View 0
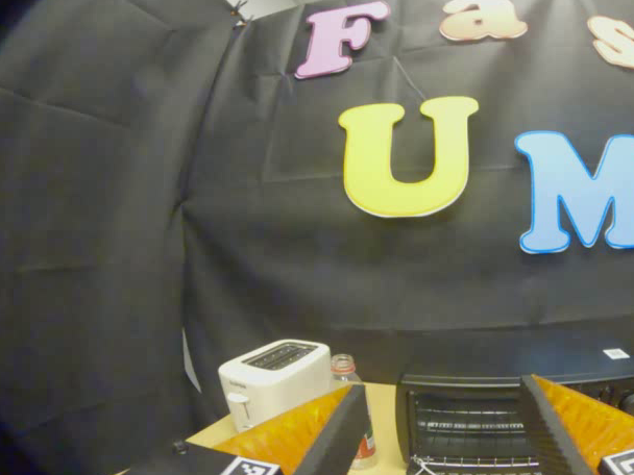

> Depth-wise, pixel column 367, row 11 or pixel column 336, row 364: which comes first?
Pixel column 336, row 364.
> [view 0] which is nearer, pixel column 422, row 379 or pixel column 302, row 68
Pixel column 422, row 379.
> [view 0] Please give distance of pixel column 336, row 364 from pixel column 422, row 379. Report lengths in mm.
118 millimetres.
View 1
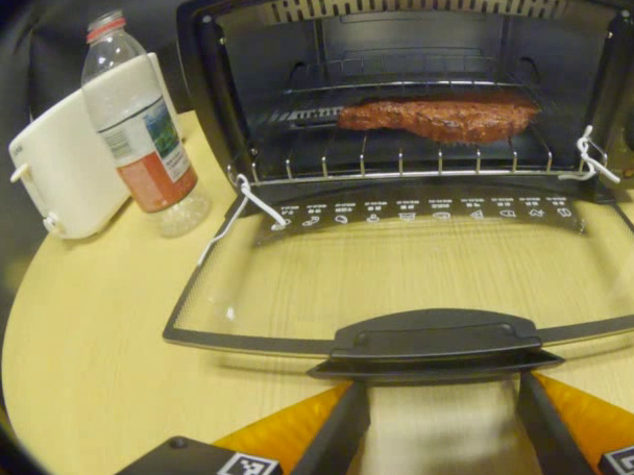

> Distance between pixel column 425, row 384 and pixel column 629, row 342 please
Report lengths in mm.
129 millimetres.
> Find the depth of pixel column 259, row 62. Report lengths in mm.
240 millimetres.
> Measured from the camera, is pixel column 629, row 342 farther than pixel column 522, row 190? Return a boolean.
False
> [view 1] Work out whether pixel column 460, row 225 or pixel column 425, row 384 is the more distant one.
Pixel column 460, row 225.
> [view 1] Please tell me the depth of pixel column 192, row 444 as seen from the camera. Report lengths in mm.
83 millimetres.
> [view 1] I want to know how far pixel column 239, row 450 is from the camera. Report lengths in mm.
88 millimetres.
